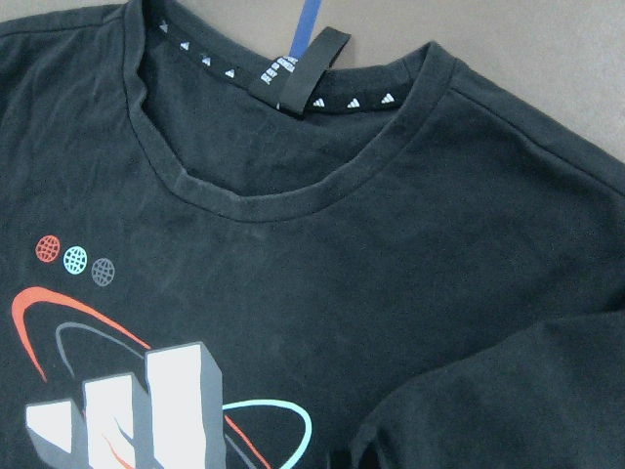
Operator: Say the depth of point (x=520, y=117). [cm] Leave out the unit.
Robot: 22
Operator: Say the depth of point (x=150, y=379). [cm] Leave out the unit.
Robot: 27
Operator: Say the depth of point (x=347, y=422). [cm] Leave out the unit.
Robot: 24
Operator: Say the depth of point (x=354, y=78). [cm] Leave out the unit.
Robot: 25
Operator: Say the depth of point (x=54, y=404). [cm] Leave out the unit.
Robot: 29
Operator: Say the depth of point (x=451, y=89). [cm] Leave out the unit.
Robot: 23
